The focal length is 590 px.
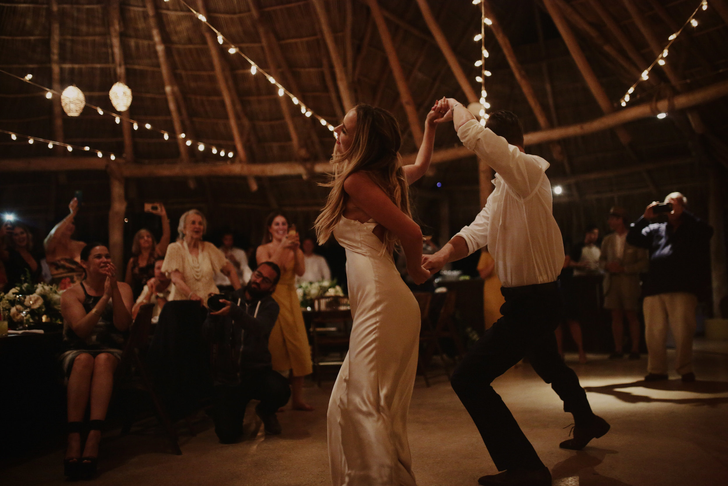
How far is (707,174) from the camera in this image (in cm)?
1014

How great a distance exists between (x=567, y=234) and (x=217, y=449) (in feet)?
34.4

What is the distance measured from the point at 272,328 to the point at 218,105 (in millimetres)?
6916

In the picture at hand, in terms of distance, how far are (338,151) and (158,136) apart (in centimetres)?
923

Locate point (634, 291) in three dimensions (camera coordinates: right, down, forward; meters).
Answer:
(3.14, 0.56, 6.87)

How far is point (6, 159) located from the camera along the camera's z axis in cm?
955

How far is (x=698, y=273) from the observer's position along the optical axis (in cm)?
486

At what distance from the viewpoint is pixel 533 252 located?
2564mm

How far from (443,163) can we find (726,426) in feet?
30.1

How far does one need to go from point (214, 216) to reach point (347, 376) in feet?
34.6

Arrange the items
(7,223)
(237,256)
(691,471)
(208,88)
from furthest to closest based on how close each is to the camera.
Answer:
(208,88) > (237,256) > (7,223) > (691,471)

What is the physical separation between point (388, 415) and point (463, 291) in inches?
252

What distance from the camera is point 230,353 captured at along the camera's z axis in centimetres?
380

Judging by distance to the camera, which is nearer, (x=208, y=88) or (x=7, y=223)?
(x=7, y=223)

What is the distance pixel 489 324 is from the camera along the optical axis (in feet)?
20.6

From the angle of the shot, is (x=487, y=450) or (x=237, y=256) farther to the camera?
(x=237, y=256)

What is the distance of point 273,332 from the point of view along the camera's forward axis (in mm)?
4441

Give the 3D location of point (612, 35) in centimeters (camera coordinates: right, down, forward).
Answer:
(362, -302, 860)

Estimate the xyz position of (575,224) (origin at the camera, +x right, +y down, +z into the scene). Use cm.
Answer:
(444, -40, 1238)

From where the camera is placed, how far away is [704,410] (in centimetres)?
384

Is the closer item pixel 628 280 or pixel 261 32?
pixel 628 280

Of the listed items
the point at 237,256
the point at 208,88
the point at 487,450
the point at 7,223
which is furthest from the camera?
the point at 208,88

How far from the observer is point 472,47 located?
9.94m
